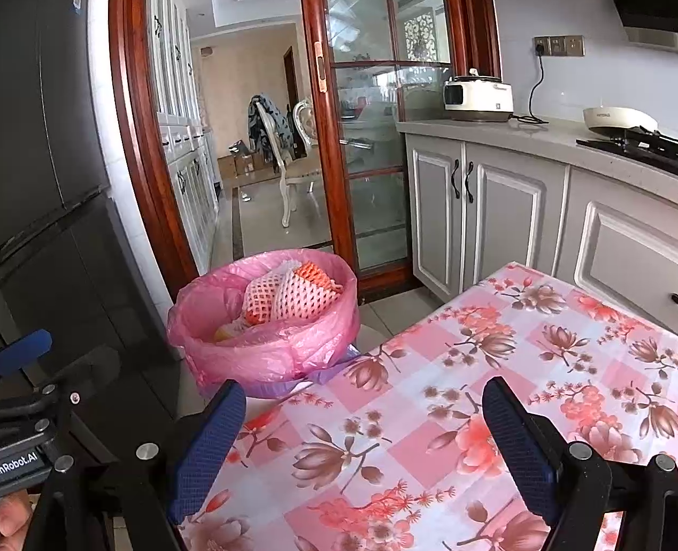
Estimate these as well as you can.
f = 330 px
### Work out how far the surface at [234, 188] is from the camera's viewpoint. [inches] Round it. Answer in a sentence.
From the viewpoint of this photo, the surface at [234, 188] is 176 inches away.

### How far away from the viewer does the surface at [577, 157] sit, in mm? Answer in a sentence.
The estimated depth of the surface at [577, 157] from the camera is 495 millimeters.

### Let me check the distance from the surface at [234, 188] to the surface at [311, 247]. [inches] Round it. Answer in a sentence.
The estimated distance from the surface at [311, 247] to the surface at [234, 188] is 111 inches.

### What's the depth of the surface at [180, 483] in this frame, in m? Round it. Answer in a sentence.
Relative to the camera, the surface at [180, 483] sits at a depth of 0.06 meters.

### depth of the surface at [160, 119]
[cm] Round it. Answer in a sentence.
From where the picture was taken, the surface at [160, 119] is about 132 centimeters away.

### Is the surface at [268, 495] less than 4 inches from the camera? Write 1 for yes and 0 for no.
0

